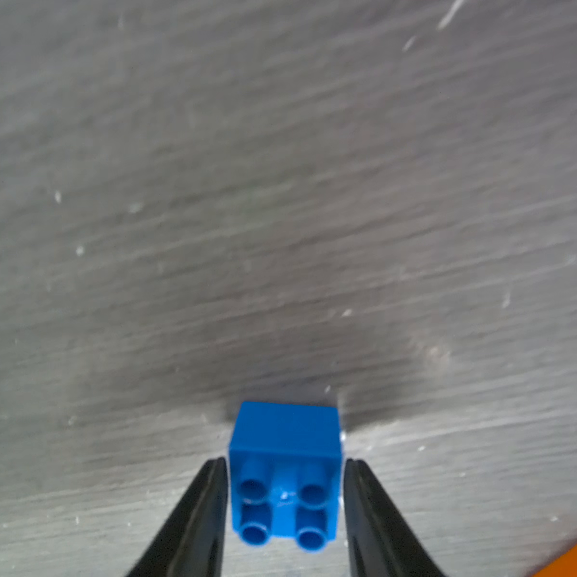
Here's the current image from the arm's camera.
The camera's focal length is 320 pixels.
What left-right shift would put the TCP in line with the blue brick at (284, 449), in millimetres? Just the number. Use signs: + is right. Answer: -4
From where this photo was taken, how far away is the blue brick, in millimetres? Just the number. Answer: 88
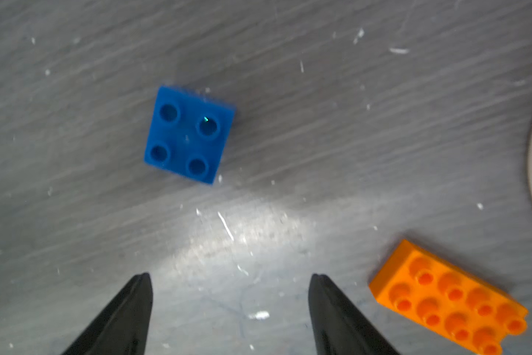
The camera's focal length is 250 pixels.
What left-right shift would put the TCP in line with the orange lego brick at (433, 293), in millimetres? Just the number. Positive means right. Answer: 92
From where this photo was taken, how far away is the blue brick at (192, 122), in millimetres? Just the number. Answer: 96
